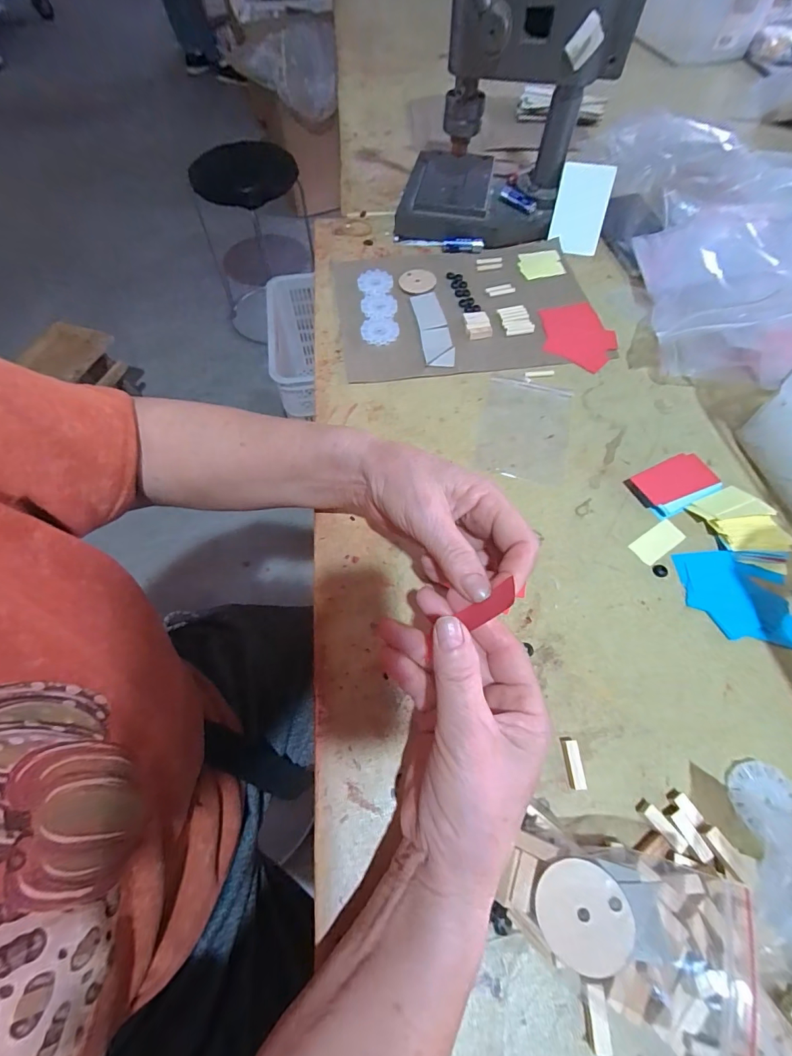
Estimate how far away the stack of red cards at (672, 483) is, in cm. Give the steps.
Edge pixels: (632, 493), (708, 467)
Actual size ≈ 6.7 cm
Size in pixels = √((708 - 632)² + (493 - 467)²) = 80 px
Focal length ≈ 420 px
Distance from the camera = focal length · actual size / size in pixels = 420 · 6.7 / 80 = 35.2 cm
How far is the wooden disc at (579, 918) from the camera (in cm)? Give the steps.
Edge pixels: (585, 859), (585, 978)
Actual size ≈ 5.6 cm
Size in pixels = 978 - 859 = 119 px
Distance from the camera = focal length · actual size / size in pixels = 420 · 5.6 / 119 = 19.8 cm
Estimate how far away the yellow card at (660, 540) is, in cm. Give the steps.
Edge pixels: (638, 558), (676, 526)
Actual size ≈ 4.0 cm
Size in pixels = √((676 - 638)² + (558 - 526)²) = 50 px
Distance from the camera = focal length · actual size / size in pixels = 420 · 4.0 / 50 = 33.6 cm
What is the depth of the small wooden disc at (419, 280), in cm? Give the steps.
Edge pixels: (398, 282), (436, 282)
Actual size ≈ 4.4 cm
Size in pixels = 436 - 398 = 38 px
Distance from the camera = focal length · actual size / size in pixels = 420 · 4.4 / 38 = 48.6 cm
